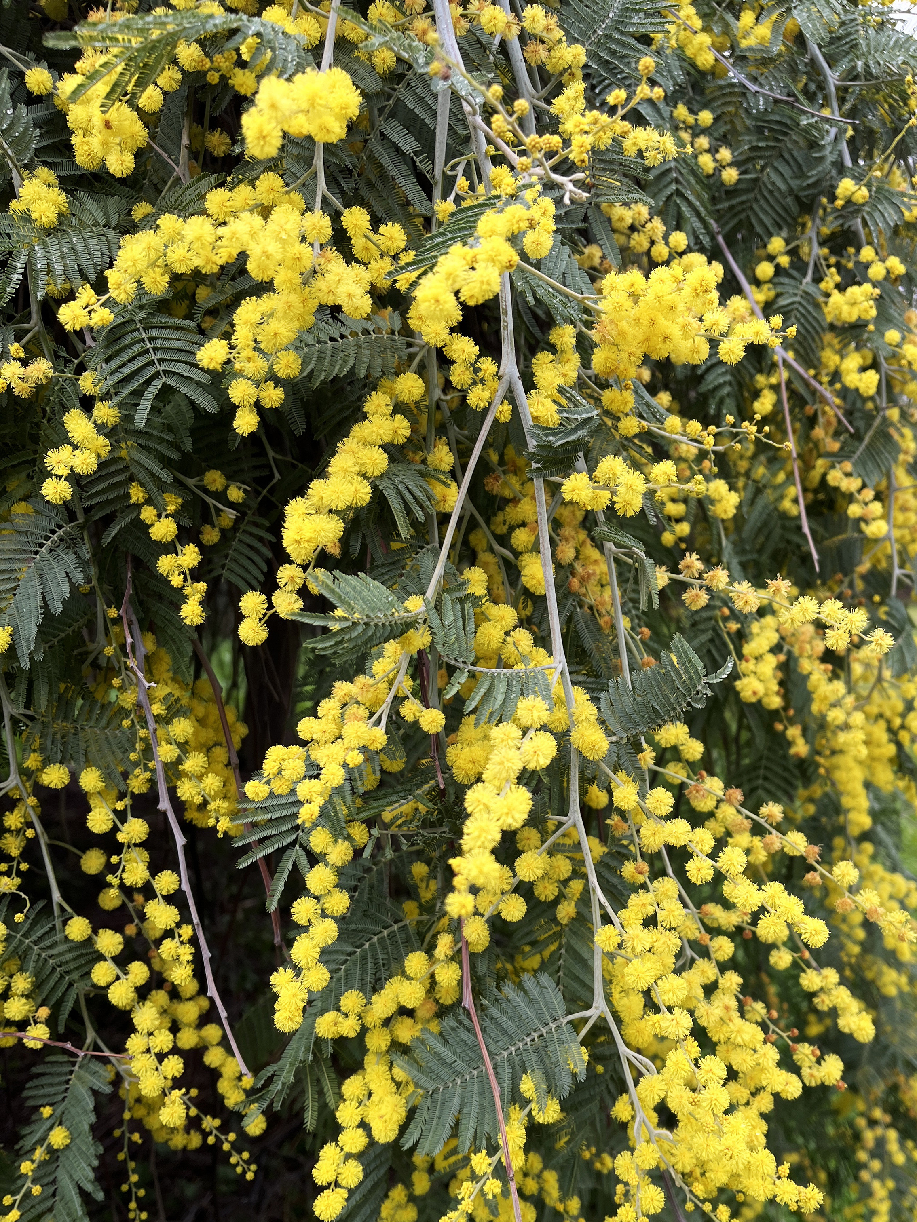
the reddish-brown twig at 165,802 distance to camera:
16 in.
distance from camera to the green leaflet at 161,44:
13 in.
